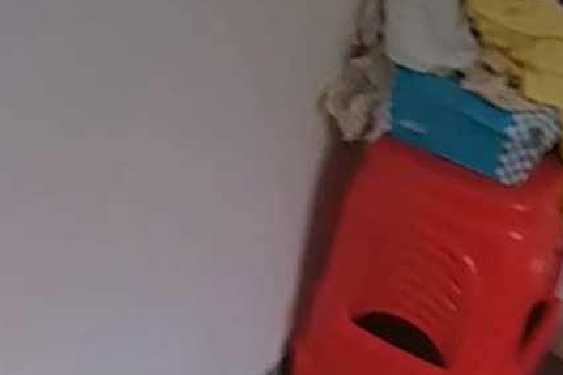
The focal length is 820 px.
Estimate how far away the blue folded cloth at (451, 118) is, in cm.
115.2
